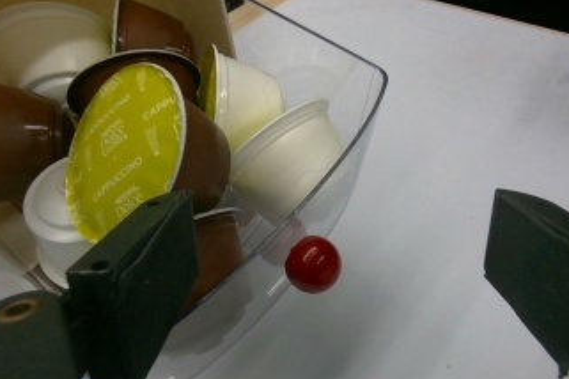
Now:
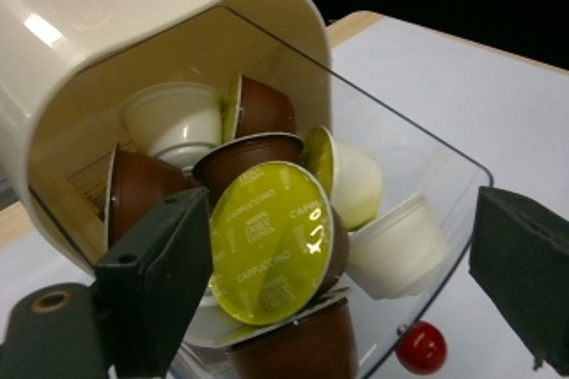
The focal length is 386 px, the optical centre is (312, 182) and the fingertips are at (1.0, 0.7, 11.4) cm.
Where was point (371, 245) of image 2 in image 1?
[259, 160]
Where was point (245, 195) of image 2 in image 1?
[103, 107]
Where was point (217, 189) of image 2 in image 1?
[82, 109]
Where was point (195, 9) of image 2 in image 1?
out of view
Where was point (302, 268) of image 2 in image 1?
[154, 172]
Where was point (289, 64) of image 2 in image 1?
out of view
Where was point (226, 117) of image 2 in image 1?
[111, 46]
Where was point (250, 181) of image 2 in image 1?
[109, 92]
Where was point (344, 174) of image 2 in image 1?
[234, 91]
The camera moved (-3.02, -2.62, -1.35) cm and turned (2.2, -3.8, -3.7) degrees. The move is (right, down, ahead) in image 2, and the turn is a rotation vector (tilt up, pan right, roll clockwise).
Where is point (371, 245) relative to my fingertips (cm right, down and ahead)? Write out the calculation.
Same point in image 1: (259, 160)
Lens distortion: small
Corrected for the turn = (259, 160) rotated by (-2.2, 3.8, 3.7) degrees = (286, 172)
Parallax in x = 286 - 371 = -85 px
Pixels from centre = 286 - 312 = -26 px
Depth = (focal length × move right - pixels from centre × move ahead) / parallax = (386 × (-3.02) - (-26) × (-1.35)) / (-85) = (-1165.72 - 35.1) / (-85) = -1200.82 / (-85) = 14.1 cm
Right of the camera = (x - centre x) × depth / focal length = (371 - 312) × 14.1 / 386 = 2.2 cm
Down from the camera = (y - centre y) × depth / focal length = (245 - 182) × 14.1 / 386 = 2.3 cm
From the fingertips = (right, down, depth) - fingertips = (2.2, 2.3, 14.1) - (1.0, 0.7, 11.4) = (1.2, 1.6, 2.7) cm
Between the fingers? no
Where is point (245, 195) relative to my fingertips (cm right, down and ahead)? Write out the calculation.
Same point in image 1: (103, 107)
Lens distortion: small
Corrected for the turn = (103, 107) rotated by (-2.2, 3.8, 3.7) degrees = (141, 112)
Parallax in x = 141 - 245 = -104 px
Pixels from centre = 141 - 312 = -171 px
Depth = (focal length × move right - pixels from centre × move ahead) / parallax = (386 × (-3.02) - (-171) × (-1.35)) / (-104) = (-1165.72 - 230.85) / (-104) = -1396.57 / (-104) = 13.4 cm
Right of the camera = (x - centre x) × depth / focal length = (245 - 312) × 13.4 / 386 = -2.3 cm
Down from the camera = (y - centre y) × depth / focal length = (195 - 182) × 13.4 / 386 = 0.5 cm
From the fingertips = (right, down, depth) - fingertips = (-2.3, 0.5, 13.4) - (1.0, 0.7, 11.4) = (-3.3, -0.2, 2.0) cm
Between the fingers? no
